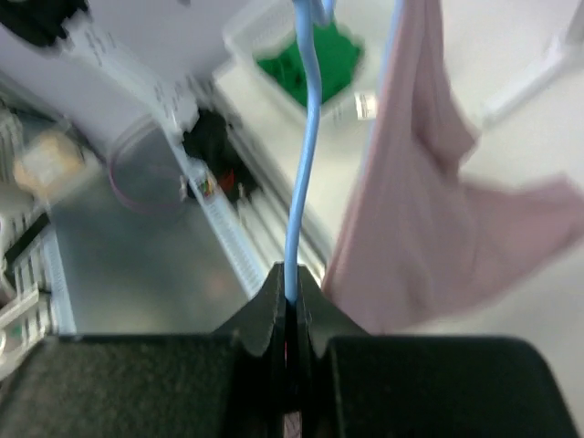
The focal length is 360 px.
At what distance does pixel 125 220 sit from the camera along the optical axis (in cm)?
75.8

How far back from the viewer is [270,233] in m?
0.624

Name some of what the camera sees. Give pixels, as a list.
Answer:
- light blue hanger [302,173]

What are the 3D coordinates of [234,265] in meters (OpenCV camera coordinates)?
(-0.107, 0.073, 0.623)

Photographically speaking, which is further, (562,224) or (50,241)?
(50,241)

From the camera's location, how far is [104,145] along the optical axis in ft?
2.893

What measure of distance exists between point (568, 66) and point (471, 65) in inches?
5.58

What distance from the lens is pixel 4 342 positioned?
0.720 meters

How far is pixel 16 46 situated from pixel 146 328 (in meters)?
0.571

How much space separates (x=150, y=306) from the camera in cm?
65.0

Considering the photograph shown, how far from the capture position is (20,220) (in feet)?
2.884

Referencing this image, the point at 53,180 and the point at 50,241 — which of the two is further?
the point at 53,180

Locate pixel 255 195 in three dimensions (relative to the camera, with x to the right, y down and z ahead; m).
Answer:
(-0.075, -0.051, 0.666)

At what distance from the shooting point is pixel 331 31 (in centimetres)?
65.7

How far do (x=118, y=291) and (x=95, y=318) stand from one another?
6.6 cm

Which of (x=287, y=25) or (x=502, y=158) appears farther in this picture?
(x=287, y=25)

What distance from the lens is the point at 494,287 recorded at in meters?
0.466

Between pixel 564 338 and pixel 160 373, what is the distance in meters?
0.538
